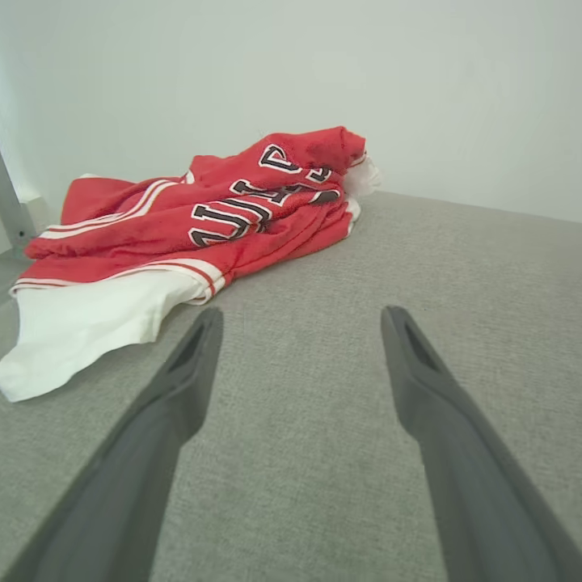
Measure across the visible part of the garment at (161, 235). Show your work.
True span ~ 29.9 cm
Edges: (19, 308), (360, 136)
Apparent span = sqrt((360 - 19)**2 + (308 - 136)**2) = 382 px
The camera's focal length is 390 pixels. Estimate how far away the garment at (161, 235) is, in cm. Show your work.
Distance = focal length * true span / apparent span = 390 * 29.9 / 382 = 30.5 cm
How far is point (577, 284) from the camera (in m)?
0.310
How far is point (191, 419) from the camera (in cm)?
8.6
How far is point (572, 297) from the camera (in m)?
0.294
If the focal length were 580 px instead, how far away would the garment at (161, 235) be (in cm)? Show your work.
Distance = focal length * true span / apparent span = 580 * 29.9 / 382 = 45.4 cm
